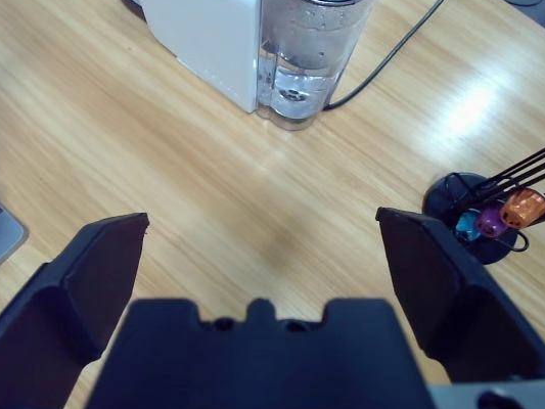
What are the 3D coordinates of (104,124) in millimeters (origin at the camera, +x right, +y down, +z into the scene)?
(-201, -96, 366)

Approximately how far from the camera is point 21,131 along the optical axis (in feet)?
1.16

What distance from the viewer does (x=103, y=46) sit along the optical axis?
40.3 centimetres

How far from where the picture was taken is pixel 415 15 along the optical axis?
0.46 meters

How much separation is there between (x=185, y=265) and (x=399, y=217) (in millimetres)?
262

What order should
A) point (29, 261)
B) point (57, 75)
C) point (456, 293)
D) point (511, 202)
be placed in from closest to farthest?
1. point (456, 293)
2. point (511, 202)
3. point (29, 261)
4. point (57, 75)

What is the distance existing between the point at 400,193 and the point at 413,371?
13.87 inches

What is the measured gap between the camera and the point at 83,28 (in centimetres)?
41.0

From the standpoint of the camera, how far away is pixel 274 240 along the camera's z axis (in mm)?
338

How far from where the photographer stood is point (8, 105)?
14.29 inches

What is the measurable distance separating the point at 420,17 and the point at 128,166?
0.45m

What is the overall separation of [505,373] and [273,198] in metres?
0.30

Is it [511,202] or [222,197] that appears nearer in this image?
[511,202]

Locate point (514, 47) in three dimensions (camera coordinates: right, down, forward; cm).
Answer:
(35.0, -22.6, 46.2)

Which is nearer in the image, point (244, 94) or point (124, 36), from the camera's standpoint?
point (244, 94)

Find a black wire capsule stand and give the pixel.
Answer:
(498, 212)

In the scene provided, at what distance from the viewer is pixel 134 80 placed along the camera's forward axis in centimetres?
39.0

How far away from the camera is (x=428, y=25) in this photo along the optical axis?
46.1 centimetres
